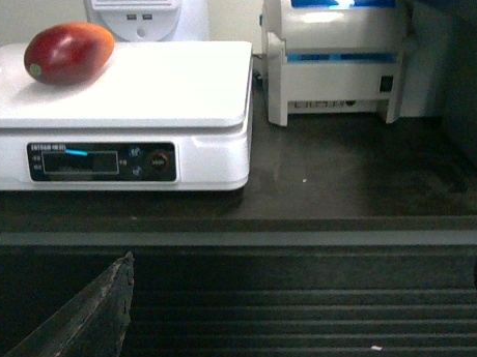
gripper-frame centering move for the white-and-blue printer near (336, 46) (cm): right: 7.5 and down: 4.4
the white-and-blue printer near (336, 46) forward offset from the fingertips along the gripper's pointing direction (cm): 42.5
